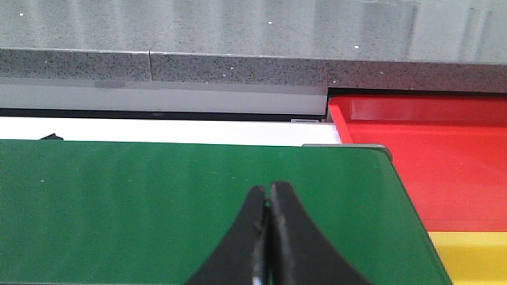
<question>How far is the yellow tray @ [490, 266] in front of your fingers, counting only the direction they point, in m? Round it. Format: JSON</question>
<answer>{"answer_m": 0.15}</answer>
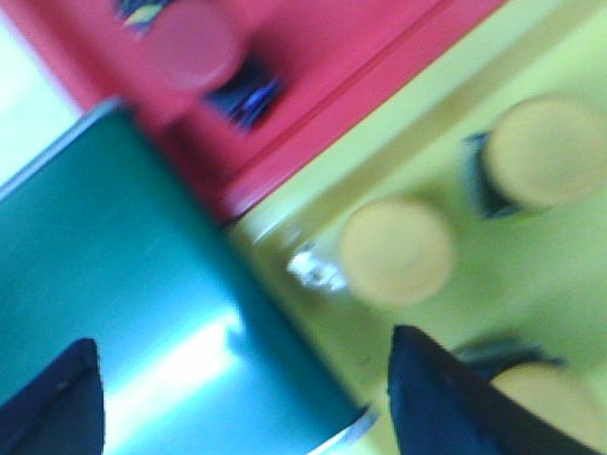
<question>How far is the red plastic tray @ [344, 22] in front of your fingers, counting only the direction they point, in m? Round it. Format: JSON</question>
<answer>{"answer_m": 0.20}</answer>
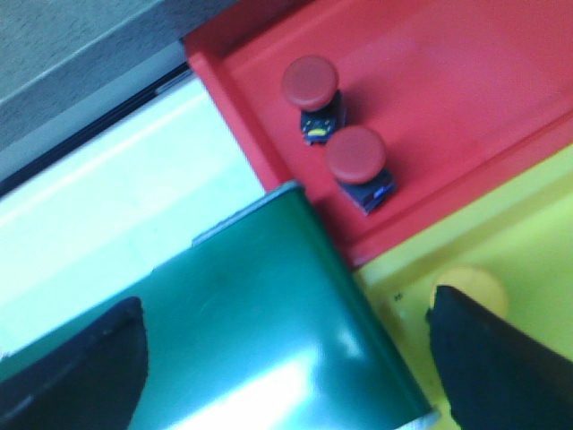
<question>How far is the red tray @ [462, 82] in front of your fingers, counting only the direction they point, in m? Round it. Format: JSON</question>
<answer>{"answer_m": 0.25}</answer>
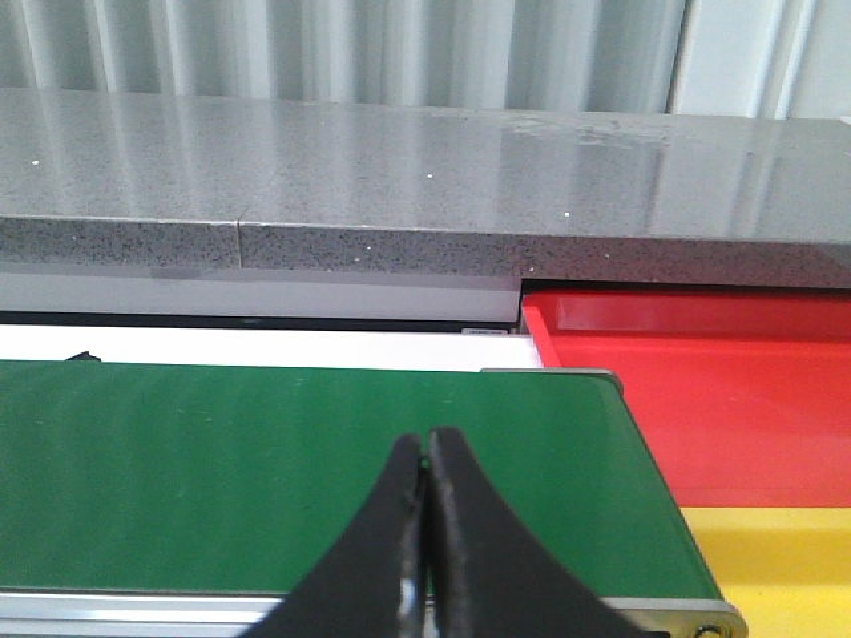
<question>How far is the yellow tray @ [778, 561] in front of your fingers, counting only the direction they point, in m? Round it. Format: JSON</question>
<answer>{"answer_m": 0.16}</answer>
